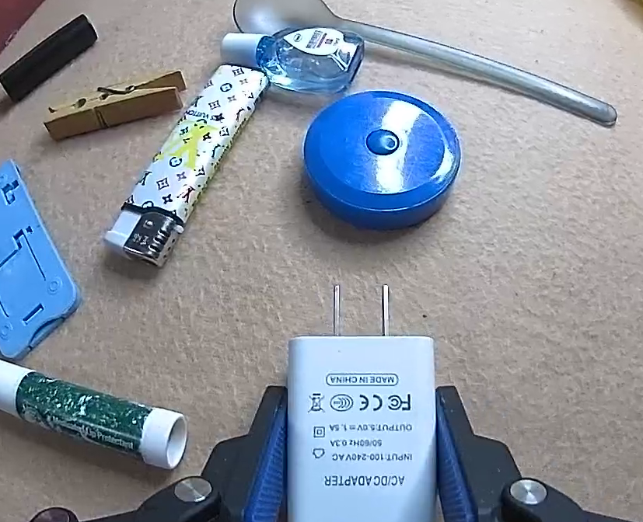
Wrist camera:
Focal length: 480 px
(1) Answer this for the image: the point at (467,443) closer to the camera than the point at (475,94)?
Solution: yes
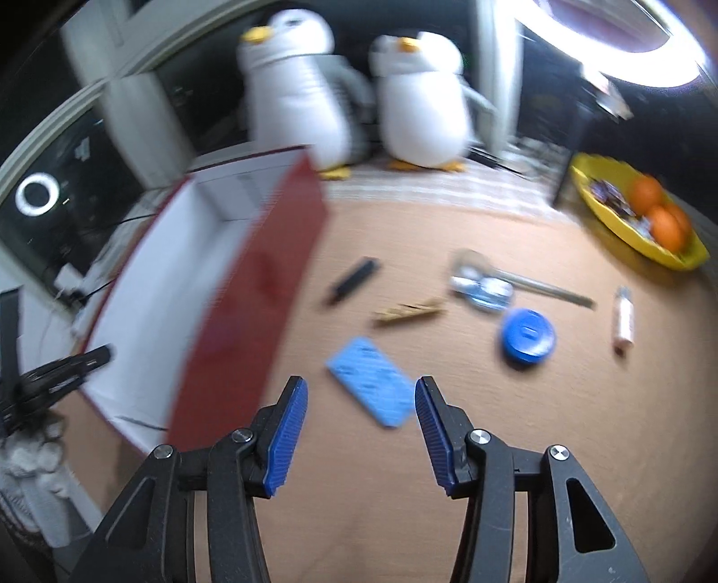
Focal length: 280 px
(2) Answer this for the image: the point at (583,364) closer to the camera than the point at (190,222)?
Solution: yes
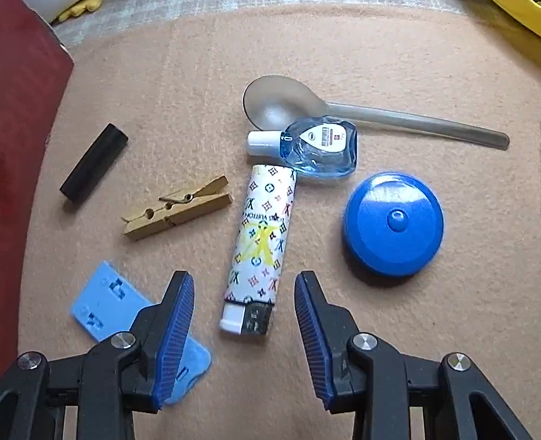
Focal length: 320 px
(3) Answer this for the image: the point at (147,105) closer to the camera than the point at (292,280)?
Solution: no
